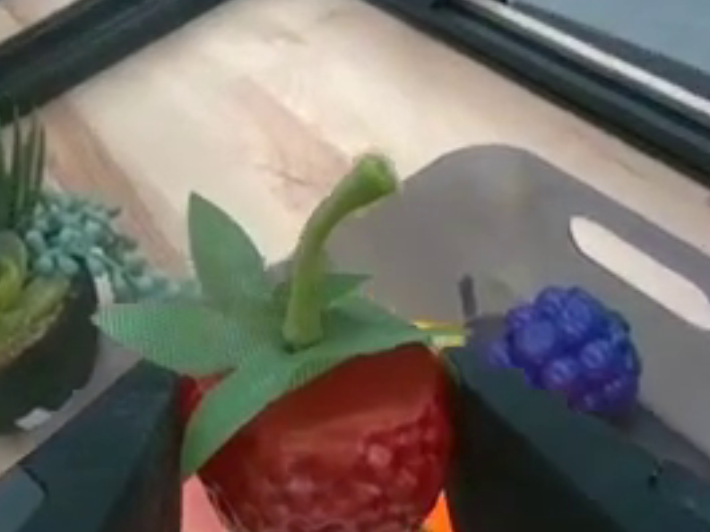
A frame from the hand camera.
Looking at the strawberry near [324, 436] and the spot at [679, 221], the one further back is the spot at [679, 221].
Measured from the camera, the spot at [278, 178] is 45.7 cm away.
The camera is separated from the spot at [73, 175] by 49.5 cm.
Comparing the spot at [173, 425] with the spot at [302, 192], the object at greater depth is the spot at [302, 192].
